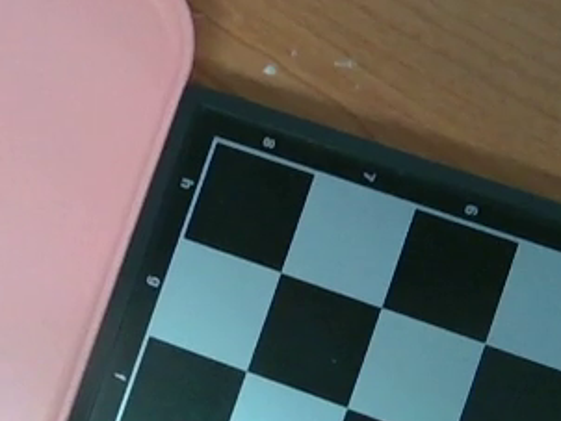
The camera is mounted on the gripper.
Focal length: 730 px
Is pixel column 365, row 114 out past 49 cm from the camera?
Answer:
No
So how far away from us is pixel column 177, row 73 in this picture?
Answer:
23.1 cm
What is the depth value of pixel column 539, row 143?
Answer:
24.1 cm
How far are pixel column 365, row 114 and pixel column 517, row 110 from each other?
Answer:
4.8 cm
What is the Euclidean distance between pixel column 123, row 366 and pixel column 177, row 73?
Answer:
9.4 cm
Between pixel column 539, row 143 and pixel column 389, row 114, how far is it?
Answer:
4.8 cm
